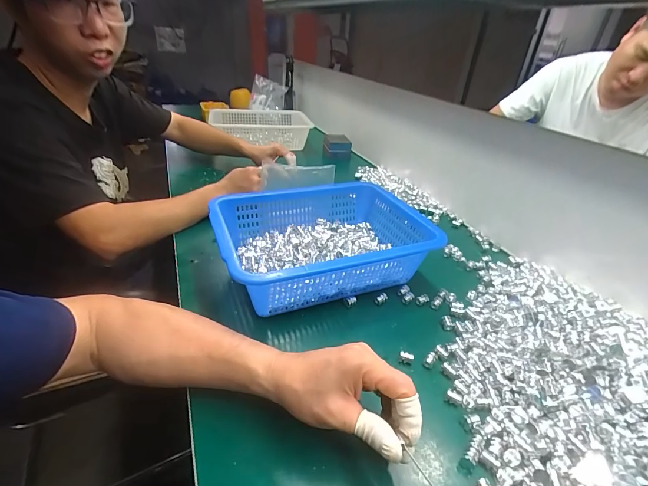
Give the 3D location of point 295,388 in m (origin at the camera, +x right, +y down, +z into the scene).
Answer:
(-0.024, 0.123, 0.284)

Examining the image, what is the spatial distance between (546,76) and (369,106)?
0.619 metres

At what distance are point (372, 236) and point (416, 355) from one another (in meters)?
0.234

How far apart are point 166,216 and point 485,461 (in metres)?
0.563

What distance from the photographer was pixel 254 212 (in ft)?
1.787

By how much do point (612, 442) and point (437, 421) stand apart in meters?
0.145

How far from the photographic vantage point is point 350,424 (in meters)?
0.268

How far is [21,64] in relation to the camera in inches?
21.63

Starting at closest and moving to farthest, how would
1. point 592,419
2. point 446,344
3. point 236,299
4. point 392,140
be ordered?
point 592,419 → point 446,344 → point 236,299 → point 392,140

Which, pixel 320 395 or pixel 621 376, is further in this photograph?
pixel 621 376

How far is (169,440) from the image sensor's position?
92.2cm

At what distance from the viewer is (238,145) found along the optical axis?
819 millimetres

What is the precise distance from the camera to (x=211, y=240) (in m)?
0.590

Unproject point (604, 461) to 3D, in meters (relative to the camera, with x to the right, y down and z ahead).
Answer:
(0.240, 0.186, 0.286)

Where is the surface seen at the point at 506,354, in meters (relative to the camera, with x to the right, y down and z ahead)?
(0.215, 0.130, 0.393)

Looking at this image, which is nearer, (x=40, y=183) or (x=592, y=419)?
(x=592, y=419)

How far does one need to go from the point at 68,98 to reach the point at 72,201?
0.655ft

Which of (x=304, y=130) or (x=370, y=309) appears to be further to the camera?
(x=304, y=130)

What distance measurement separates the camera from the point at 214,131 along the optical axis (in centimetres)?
83.5

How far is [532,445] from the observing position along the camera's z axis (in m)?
0.307

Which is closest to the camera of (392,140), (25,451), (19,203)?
(19,203)

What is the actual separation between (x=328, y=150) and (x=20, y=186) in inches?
28.22

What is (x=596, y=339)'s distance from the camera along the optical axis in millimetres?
367
